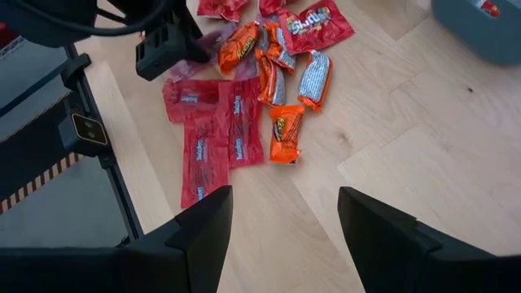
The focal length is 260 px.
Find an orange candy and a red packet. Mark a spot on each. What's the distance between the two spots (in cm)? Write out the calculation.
Orange candy: pixel (238, 45), depth ~ 32.9 cm
Red packet: pixel (315, 28), depth ~ 31.2 cm
Difference in the image plane ~ 9.5 cm
Depth difference = 32.9 - 31.2 = 1.7 cm
Straight-line distance = sqrt(difference in the image plane**2 + depth difference**2) = sqrt(9.5**2 + 1.7**2) = 9.7 cm
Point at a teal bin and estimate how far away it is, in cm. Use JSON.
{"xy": [489, 32], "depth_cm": 23.2}
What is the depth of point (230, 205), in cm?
9.8
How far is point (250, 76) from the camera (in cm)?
32.9
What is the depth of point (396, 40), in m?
0.297
